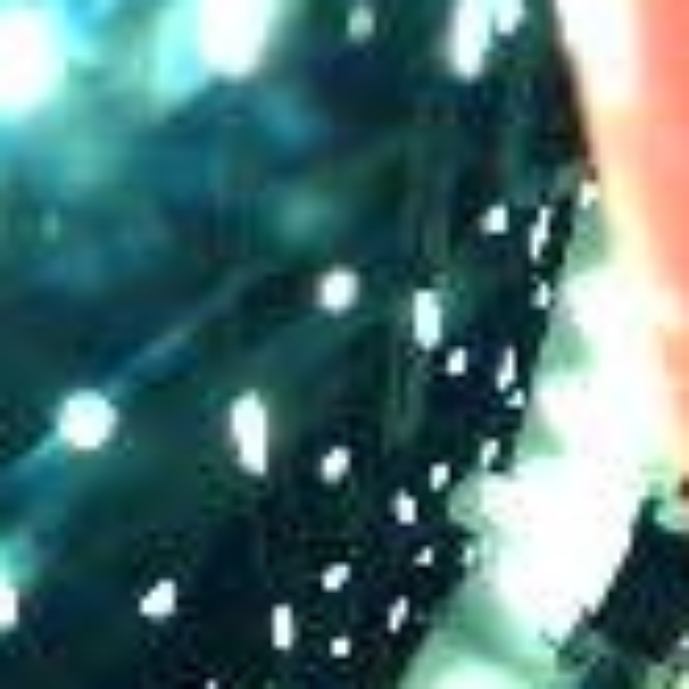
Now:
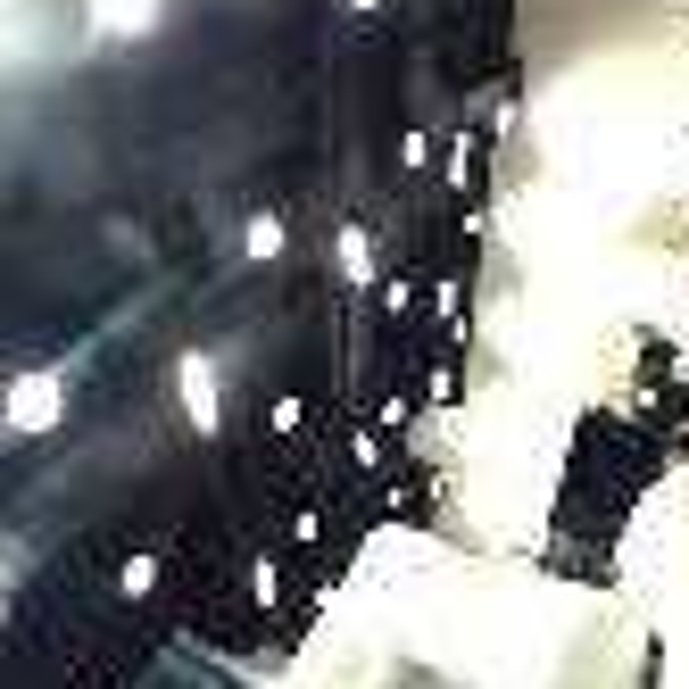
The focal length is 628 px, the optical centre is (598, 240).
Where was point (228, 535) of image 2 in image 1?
[257, 576]
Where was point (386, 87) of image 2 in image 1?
[478, 157]
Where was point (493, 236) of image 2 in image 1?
[561, 311]
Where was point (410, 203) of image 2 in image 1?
[485, 270]
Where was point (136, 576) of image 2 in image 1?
[159, 600]
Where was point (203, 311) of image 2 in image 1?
[268, 352]
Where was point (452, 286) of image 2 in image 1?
[514, 355]
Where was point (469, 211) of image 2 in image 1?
[540, 284]
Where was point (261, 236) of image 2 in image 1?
[335, 284]
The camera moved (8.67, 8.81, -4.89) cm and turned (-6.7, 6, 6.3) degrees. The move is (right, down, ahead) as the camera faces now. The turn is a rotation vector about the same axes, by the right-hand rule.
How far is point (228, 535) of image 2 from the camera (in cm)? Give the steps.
Match in image 1: (257, 576)
Lens distortion: too large to triangulate
Estimated depth: about 398.8 cm
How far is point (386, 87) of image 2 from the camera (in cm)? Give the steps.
Match in image 1: (478, 157)
Lens distortion: too large to triangulate
Estimated depth: about 425.6 cm
